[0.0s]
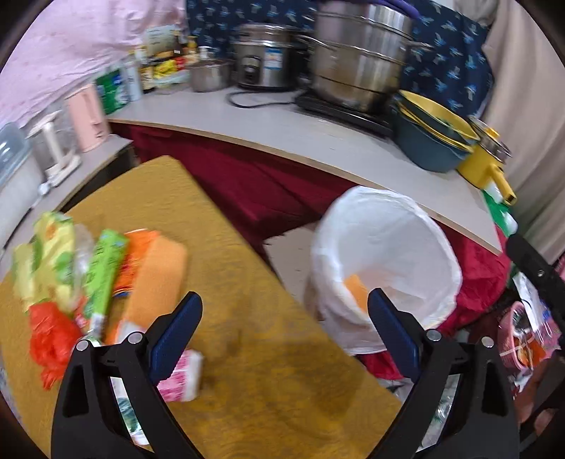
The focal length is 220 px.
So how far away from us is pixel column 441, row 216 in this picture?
0.338 meters.
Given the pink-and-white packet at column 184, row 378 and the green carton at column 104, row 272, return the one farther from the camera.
The green carton.
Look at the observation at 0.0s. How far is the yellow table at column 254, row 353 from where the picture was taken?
0.211 meters.
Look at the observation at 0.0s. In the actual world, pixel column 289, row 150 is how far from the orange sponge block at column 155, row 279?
0.324 meters.
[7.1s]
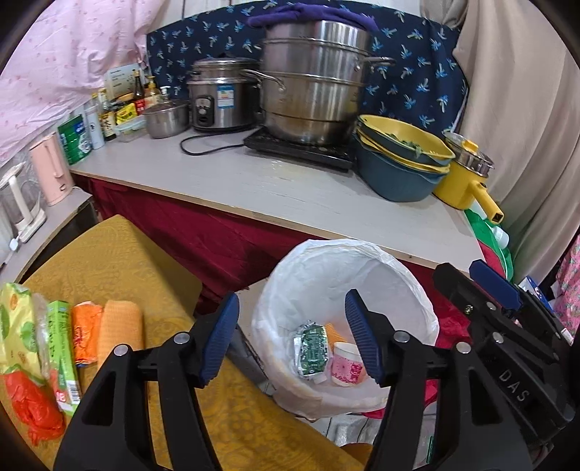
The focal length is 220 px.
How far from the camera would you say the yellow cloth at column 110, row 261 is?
0.299 meters.
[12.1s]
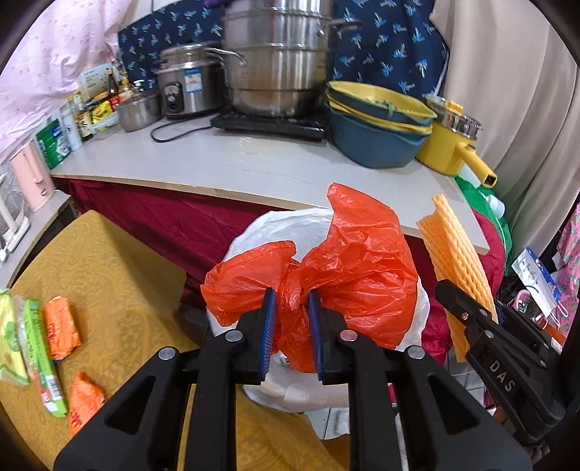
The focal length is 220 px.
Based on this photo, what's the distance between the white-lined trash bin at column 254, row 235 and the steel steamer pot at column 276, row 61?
0.351 meters.
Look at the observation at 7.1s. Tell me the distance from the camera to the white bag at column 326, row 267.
0.371 meters.
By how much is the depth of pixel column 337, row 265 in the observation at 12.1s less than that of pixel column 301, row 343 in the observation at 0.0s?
0.112 meters.
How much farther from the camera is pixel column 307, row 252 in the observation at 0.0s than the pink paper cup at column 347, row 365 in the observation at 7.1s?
0.217 meters.
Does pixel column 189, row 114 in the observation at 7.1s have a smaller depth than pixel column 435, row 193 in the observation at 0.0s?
No.
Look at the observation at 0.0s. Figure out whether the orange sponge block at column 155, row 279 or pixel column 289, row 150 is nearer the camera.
The orange sponge block at column 155, row 279.
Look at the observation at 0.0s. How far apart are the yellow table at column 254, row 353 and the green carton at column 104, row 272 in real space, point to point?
0.211 meters.
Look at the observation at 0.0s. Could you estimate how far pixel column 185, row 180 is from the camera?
0.379 meters.
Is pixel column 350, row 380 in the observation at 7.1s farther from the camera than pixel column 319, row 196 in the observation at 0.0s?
No.
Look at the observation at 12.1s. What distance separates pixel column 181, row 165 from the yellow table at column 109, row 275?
0.249 meters.
